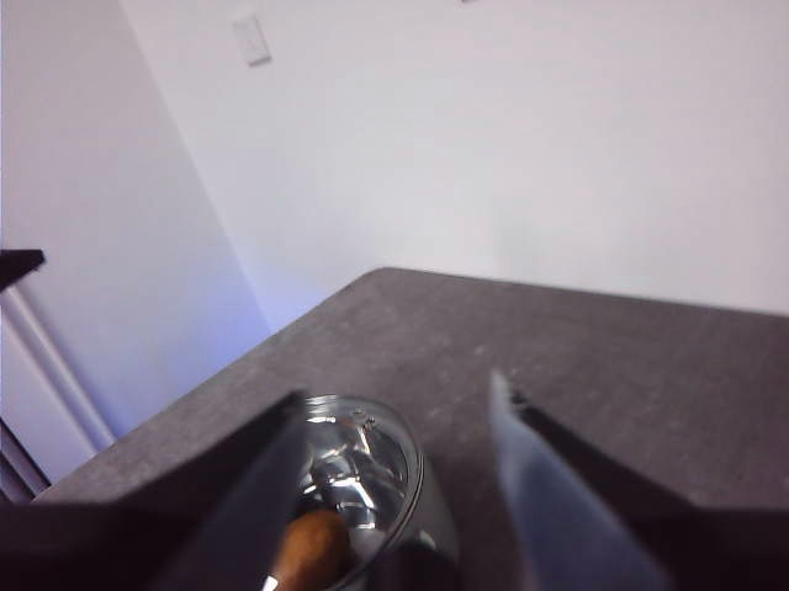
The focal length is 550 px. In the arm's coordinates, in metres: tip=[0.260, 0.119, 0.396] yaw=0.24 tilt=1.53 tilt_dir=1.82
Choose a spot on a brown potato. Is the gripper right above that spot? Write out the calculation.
Brown potato: at (310, 547)
Where the gripper would land: below the image
Gap right in the image ≈ -0.138 m
Gap up in the image ≈ 0.230 m
Image right, in the arm's axes = (cos(yaw), sin(yaw)) = (cos(0.24), sin(0.24)) = (0.971, 0.238)
Image up, in the arm's axes = (-sin(yaw), cos(yaw)) = (-0.238, 0.971)
Move = gap right · image right + gap up · image up = -0.138 · (0.971, 0.238) + 0.230 · (-0.238, 0.971) = (-0.189, 0.190) m
Goal = tip + move = (0.260, 0.119) + (-0.189, 0.190) = (0.071, 0.309) m
Distance to move = √((-0.189)² + 0.190²) = 0.268 m
Lined up (within 0.02 m)? 0.268 ≥ 0.02, so no
